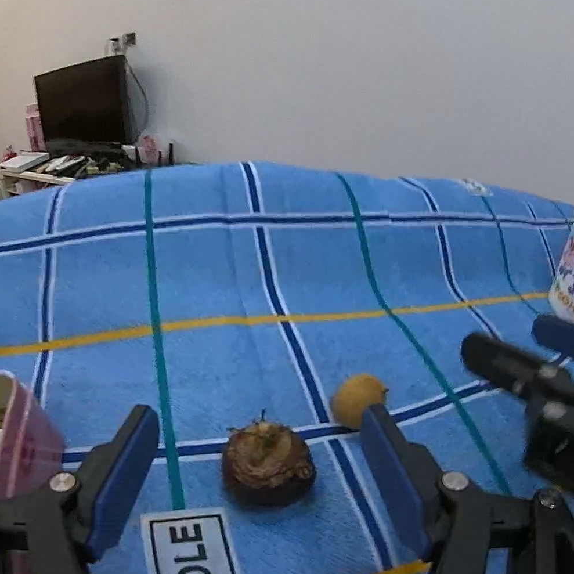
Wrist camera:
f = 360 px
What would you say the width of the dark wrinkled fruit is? 38 mm
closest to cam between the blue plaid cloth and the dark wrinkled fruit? the dark wrinkled fruit
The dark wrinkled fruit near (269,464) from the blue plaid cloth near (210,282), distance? 133 mm
